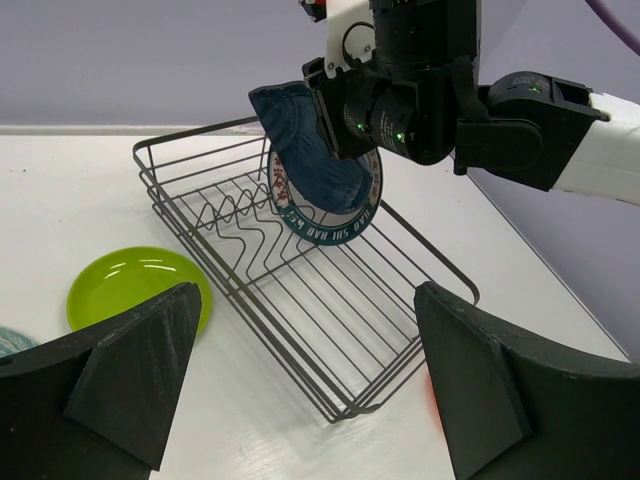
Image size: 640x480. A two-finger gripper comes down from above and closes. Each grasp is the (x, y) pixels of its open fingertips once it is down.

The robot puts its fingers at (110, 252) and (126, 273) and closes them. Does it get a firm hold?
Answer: Yes

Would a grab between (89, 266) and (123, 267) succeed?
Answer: No

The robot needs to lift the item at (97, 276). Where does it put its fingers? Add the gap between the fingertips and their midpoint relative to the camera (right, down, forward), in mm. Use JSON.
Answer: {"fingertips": [[106, 252], [123, 275]], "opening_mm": 40, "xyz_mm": [-250, 22, 468]}

